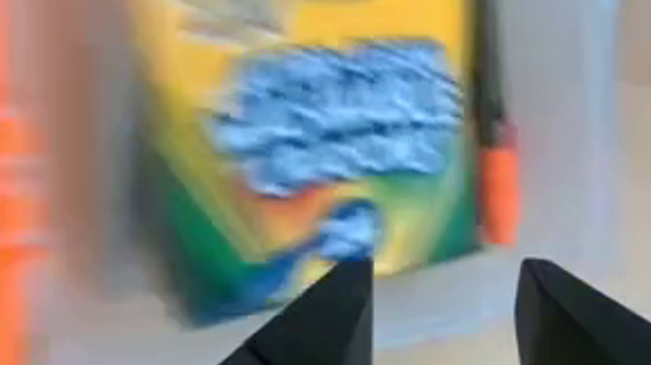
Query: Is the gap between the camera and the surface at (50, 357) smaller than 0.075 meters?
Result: Nope.
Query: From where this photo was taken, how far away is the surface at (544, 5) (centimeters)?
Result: Approximately 20.4 centimeters.
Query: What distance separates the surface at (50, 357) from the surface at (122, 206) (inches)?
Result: 1.5 inches or so.
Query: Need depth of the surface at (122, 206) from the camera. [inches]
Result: I'd estimate 6.9 inches.
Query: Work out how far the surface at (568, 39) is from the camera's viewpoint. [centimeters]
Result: 20.8 centimeters from the camera.
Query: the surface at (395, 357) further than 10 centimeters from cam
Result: Yep.
